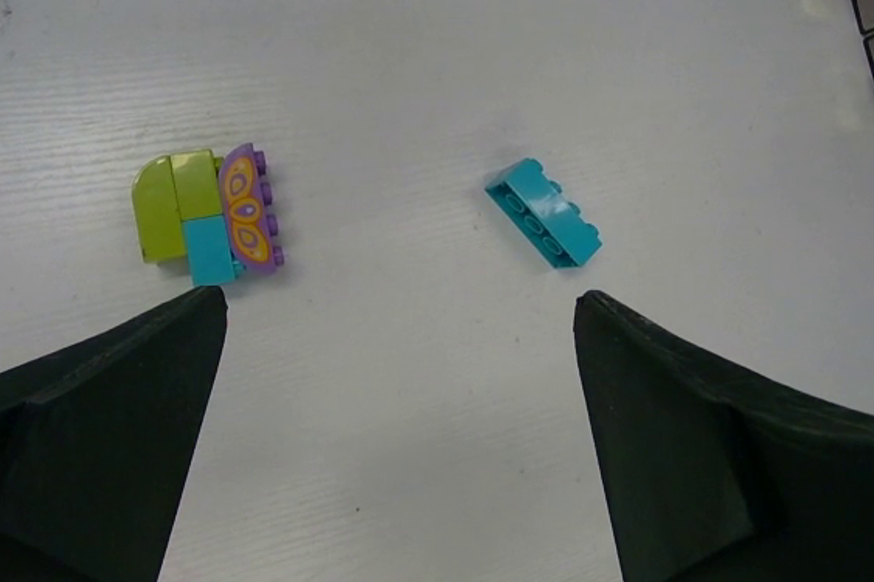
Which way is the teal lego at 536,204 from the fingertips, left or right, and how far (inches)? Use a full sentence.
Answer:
In the left-right direction, the teal lego at 536,204 is displaced from the claw by 2.7 in to the right.
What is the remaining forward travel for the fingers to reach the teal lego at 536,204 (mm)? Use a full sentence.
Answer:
The approach depth from the fingertips to the teal lego at 536,204 is about 135 mm.
